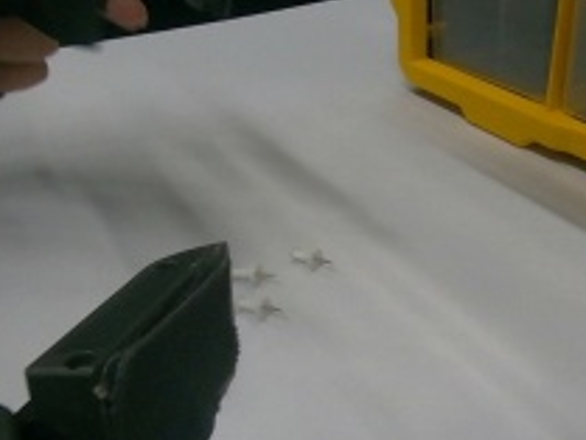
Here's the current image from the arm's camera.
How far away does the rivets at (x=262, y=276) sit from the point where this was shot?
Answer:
Approx. 274 millimetres
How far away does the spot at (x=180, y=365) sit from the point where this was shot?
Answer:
Approx. 84 millimetres
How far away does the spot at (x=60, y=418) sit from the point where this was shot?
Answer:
Approx. 72 millimetres
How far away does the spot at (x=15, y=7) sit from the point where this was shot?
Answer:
Approx. 208 millimetres
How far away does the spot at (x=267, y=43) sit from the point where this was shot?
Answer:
Approx. 575 millimetres
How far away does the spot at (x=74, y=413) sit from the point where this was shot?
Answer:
Approx. 71 millimetres
